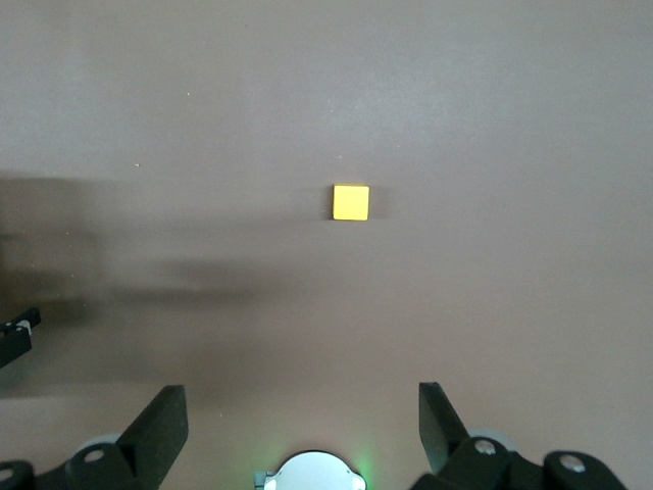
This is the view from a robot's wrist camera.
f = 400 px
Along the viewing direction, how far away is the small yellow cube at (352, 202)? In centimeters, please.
59.3 centimetres
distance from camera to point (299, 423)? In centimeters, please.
71.7 centimetres
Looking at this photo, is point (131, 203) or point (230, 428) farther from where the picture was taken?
Point (230, 428)
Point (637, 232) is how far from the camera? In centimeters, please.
63.8 centimetres
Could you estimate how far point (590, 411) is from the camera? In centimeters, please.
71.3 centimetres
